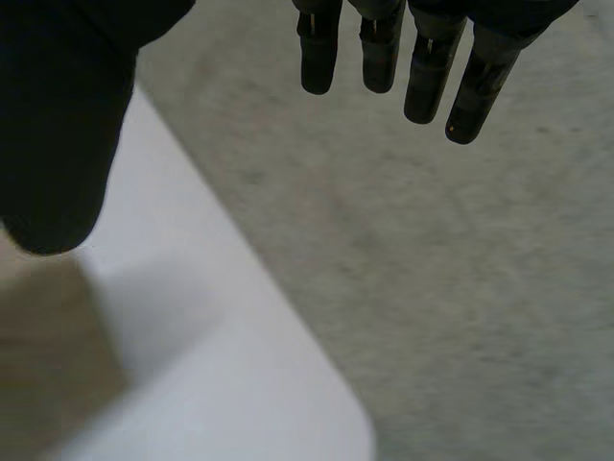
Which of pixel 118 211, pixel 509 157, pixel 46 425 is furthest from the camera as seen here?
pixel 509 157

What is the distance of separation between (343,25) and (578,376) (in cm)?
61.2

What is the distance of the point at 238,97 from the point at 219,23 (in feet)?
0.377

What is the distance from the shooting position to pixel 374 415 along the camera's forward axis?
0.619m

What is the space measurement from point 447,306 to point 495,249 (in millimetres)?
110

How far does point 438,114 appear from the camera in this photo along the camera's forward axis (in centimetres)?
53.1

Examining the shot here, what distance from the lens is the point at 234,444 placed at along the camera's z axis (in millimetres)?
326

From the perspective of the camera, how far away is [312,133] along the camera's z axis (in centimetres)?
57.2

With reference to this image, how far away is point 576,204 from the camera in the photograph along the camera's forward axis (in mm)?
513

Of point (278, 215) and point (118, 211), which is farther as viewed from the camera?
point (278, 215)

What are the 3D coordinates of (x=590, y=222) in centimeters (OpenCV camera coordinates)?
(39.2, -0.7, 51.2)

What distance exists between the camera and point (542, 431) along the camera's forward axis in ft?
1.861

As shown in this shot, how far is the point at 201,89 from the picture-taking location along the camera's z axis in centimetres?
59.8

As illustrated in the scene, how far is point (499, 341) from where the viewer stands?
56.1 centimetres

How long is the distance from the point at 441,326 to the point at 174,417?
1.384 feet

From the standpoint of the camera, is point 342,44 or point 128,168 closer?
point 128,168

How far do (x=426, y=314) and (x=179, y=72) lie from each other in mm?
542

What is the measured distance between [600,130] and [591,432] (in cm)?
43.6

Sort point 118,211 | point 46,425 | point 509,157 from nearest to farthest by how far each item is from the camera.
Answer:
point 46,425 → point 118,211 → point 509,157

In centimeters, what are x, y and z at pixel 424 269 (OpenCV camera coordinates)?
(18.1, 6.3, 56.8)

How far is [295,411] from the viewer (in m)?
0.439

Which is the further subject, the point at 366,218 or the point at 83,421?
the point at 366,218

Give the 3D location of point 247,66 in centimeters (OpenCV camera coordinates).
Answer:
(-8.7, -24.6, 57.7)
